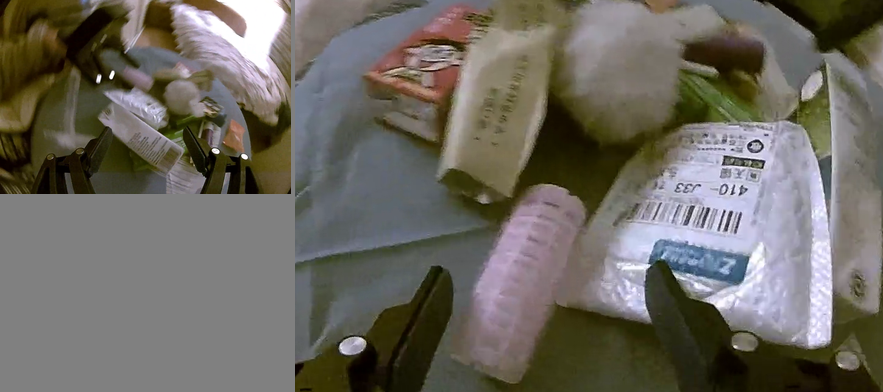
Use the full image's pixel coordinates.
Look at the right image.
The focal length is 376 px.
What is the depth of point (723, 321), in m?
0.076
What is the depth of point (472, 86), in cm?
14.3
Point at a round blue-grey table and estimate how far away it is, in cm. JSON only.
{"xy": [325, 209], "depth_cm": 14.6}
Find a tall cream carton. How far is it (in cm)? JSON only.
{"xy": [496, 99], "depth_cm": 14.3}
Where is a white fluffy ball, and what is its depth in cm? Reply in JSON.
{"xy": [618, 74], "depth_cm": 14.8}
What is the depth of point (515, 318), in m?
0.111
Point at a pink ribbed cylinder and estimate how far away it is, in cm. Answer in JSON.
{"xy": [524, 282], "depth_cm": 11.8}
